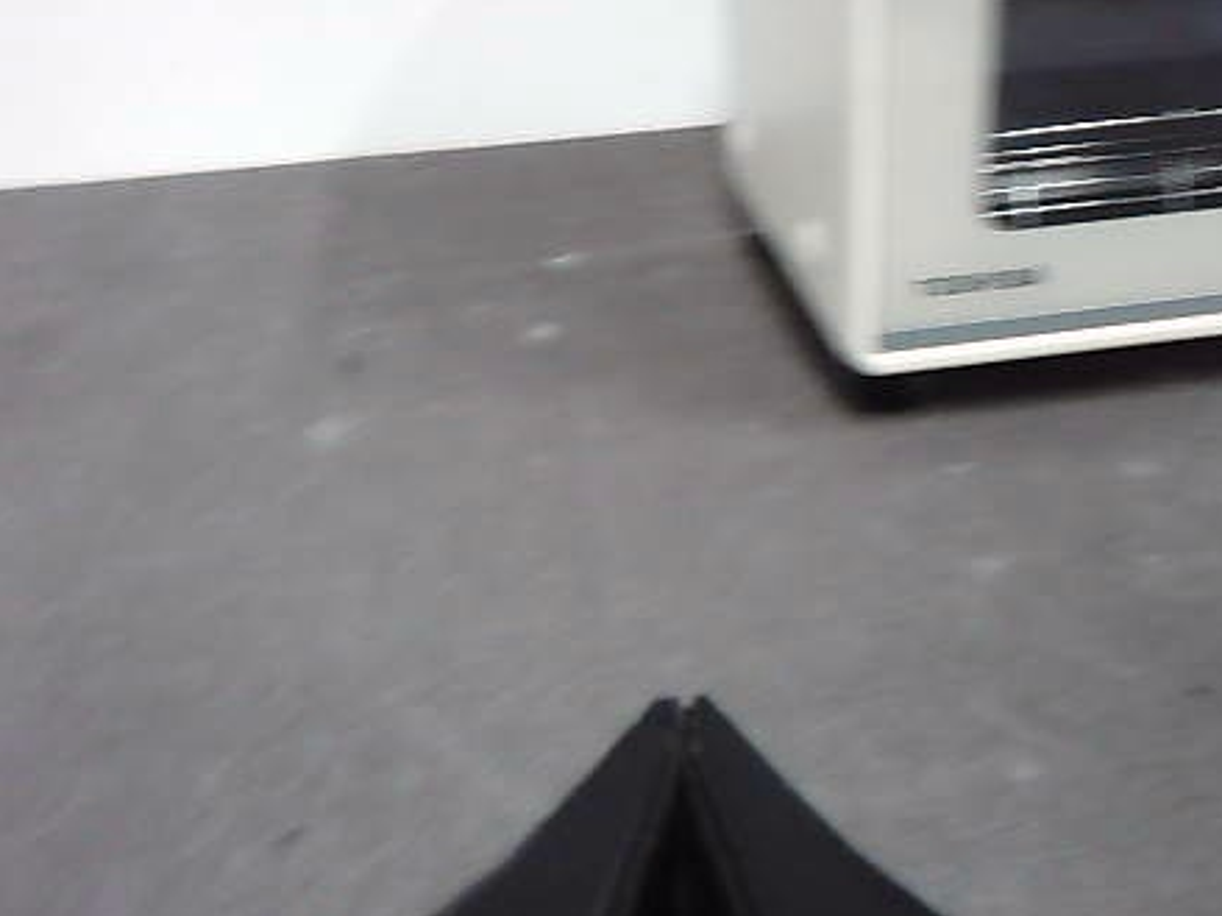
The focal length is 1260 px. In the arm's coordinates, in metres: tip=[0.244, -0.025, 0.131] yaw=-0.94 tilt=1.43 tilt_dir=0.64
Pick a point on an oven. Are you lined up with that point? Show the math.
Oven: at (1162, 98)
Spot straight below the gripper: below the picture
Error right in the picture ≈ 0.140 m
Error up in the picture ≈ 0.288 m
Picture right, in the arm's axes = (cos(yaw), sin(yaw)) = (cos(-0.94), sin(-0.94)) = (0.590, -0.808)
Picture up, in the arm's axes = (-sin(yaw), cos(yaw)) = (0.808, 0.590)
Move = error right · picture right + error up · picture up = 0.140 · (0.590, -0.808) + 0.288 · (0.808, 0.590) = (0.315, 0.057) m
Target = tip + move = (0.244, -0.025) + (0.315, 0.057) = (0.559, 0.032) m
Length of the move = √(0.315² + 0.057²) = 0.320 m
Lined up (within 0.02 m)? 0.320 ≥ 0.02, so no
